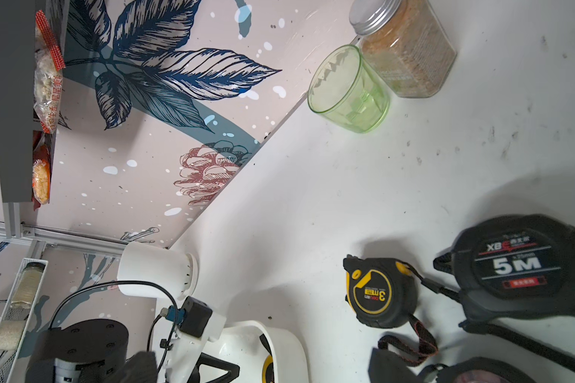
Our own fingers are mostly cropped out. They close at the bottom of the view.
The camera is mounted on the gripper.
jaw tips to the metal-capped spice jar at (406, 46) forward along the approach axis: 203 millimetres
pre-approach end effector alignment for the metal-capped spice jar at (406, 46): right by 127 millimetres, up by 116 millimetres
